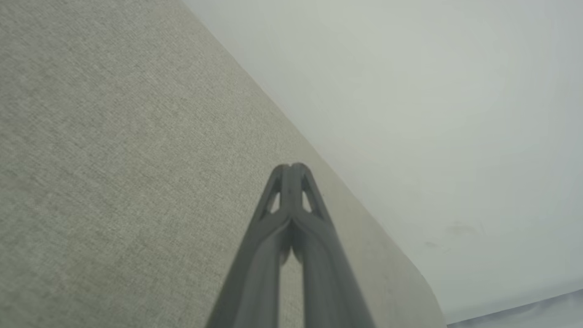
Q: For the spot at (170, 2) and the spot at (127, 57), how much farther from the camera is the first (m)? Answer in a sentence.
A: The difference in camera distance, the spot at (170, 2) minus the spot at (127, 57), is 0.10 metres.
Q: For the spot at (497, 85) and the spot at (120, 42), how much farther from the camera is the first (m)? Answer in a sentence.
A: The difference in camera distance, the spot at (497, 85) minus the spot at (120, 42), is 0.34 metres.
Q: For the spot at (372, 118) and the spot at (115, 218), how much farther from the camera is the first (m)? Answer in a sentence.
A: The difference in camera distance, the spot at (372, 118) minus the spot at (115, 218), is 0.46 metres.
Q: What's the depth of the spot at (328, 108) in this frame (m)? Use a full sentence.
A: The distance from the camera to the spot at (328, 108) comes out to 0.63 metres.
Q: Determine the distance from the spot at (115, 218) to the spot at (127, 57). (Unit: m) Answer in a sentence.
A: The actual distance between the spot at (115, 218) and the spot at (127, 57) is close to 0.13 metres.
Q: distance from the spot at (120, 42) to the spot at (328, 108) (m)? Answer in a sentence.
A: The spot at (120, 42) and the spot at (328, 108) are 0.45 metres apart.
